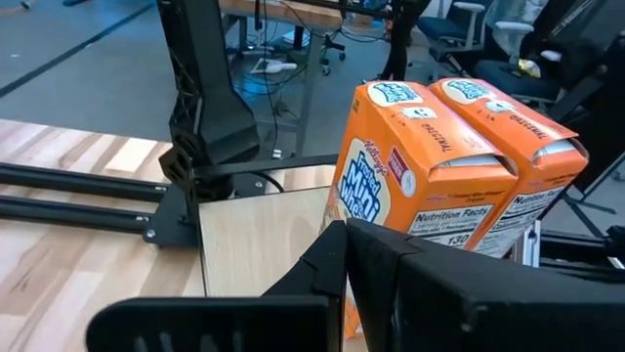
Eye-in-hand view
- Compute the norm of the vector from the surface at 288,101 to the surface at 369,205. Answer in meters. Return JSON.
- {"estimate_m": 2.06}
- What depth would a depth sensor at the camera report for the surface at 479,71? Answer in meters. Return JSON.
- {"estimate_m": 2.21}
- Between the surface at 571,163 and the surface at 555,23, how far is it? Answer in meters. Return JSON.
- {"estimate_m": 2.65}
